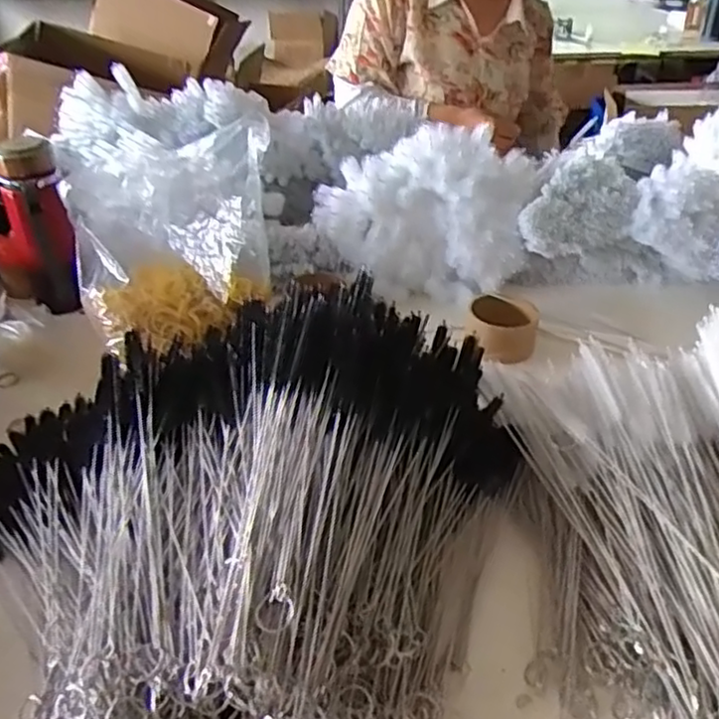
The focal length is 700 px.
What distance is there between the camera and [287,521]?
1.560ft

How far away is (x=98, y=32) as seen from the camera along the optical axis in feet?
5.927

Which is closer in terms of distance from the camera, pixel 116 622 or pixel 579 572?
pixel 116 622

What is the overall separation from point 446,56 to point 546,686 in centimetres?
102.7

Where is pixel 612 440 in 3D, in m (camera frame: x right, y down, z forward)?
(0.207, 0.066, 0.570)

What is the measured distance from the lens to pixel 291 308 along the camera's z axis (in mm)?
576

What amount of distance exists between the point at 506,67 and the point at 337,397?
94.0cm

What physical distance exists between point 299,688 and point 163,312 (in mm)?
431

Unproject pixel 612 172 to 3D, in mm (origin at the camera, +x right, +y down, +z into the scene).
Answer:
(302, -224, 834)

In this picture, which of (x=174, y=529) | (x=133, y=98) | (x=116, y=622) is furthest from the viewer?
(x=133, y=98)

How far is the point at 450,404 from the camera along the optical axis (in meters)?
0.578

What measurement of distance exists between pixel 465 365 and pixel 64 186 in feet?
1.579

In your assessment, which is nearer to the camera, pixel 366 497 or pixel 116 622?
pixel 116 622

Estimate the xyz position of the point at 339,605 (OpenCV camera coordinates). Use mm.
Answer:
(-13, 160, 454)

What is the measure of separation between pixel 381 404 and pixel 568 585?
0.197 meters

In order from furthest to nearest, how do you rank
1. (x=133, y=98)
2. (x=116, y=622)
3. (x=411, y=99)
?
(x=411, y=99) → (x=133, y=98) → (x=116, y=622)

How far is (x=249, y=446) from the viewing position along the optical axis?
0.532 metres

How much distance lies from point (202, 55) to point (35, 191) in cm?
138.0

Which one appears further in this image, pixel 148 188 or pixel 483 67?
pixel 483 67

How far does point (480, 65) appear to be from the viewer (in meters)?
1.213

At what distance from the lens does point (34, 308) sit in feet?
2.706

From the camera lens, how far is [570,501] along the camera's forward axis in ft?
1.833

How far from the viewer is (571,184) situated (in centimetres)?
82.9
